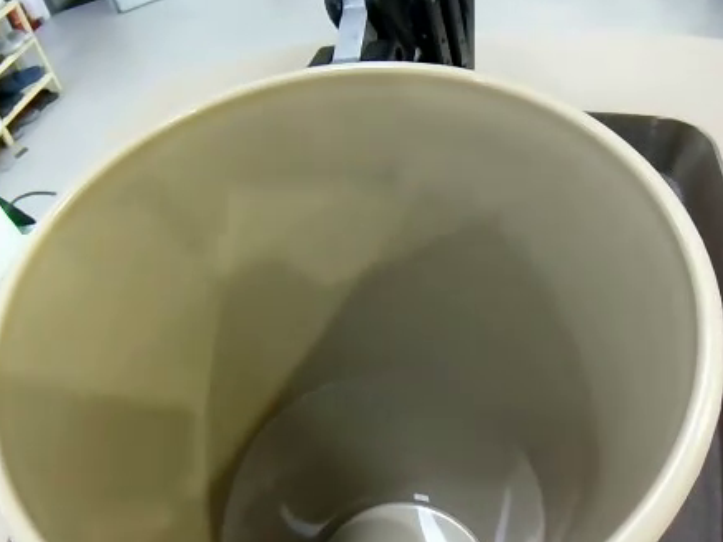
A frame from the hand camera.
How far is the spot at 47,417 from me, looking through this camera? Roughly 8.7 centimeters from the viewpoint.
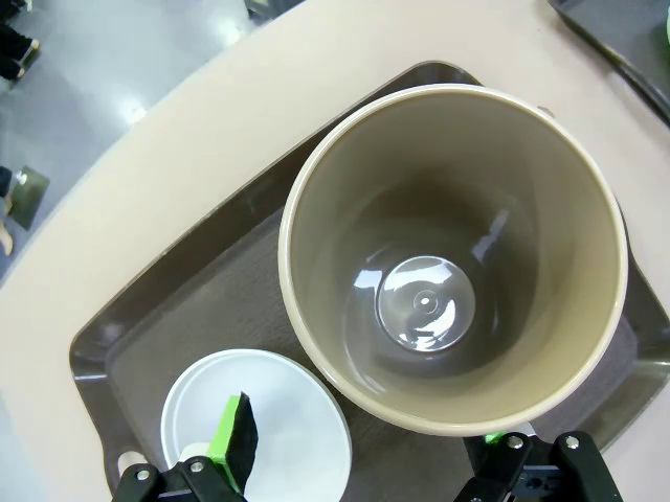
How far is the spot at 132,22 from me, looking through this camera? Roughly 142.1 centimeters from the viewpoint.
